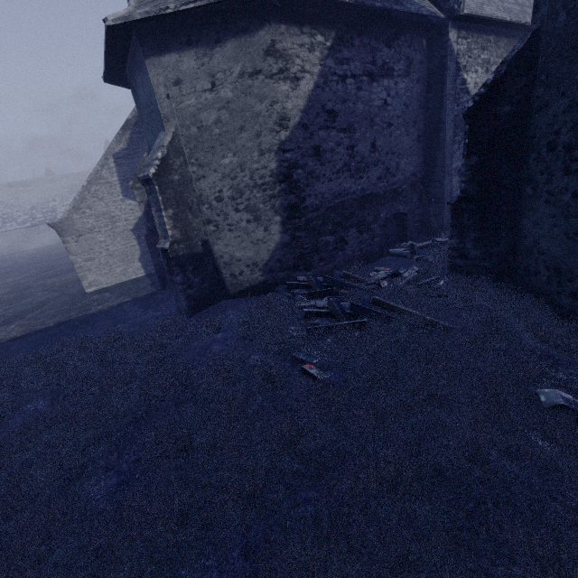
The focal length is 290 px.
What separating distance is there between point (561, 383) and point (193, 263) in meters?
8.34

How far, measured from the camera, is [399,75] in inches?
356

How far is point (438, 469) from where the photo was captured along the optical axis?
10.8 feet

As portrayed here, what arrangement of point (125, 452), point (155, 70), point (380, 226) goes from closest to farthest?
point (125, 452), point (155, 70), point (380, 226)

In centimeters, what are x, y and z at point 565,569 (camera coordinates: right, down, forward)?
(215, 218, 224)

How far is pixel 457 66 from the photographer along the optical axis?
945cm

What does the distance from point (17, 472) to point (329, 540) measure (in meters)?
4.62

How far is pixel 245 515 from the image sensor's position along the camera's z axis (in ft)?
10.00

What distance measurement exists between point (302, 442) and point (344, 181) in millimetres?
7452

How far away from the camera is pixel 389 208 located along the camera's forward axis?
33.7ft

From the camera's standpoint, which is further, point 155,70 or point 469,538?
point 155,70

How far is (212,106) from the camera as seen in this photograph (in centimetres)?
741

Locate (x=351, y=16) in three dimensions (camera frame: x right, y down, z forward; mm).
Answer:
(1667, -7232, 7676)

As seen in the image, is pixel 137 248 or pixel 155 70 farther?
pixel 137 248

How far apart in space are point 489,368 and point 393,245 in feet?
26.1

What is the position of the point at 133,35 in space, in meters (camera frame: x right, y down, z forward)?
(-3.94, -6.40, 7.30)

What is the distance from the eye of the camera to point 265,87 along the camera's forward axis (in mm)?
7102

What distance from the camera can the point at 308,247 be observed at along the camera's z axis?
338 inches

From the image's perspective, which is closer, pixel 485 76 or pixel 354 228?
pixel 354 228

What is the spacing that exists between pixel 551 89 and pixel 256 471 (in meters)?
7.40

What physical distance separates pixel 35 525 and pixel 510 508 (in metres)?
4.98

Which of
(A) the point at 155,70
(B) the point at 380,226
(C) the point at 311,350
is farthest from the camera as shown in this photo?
(B) the point at 380,226

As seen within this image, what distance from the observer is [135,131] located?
13172mm
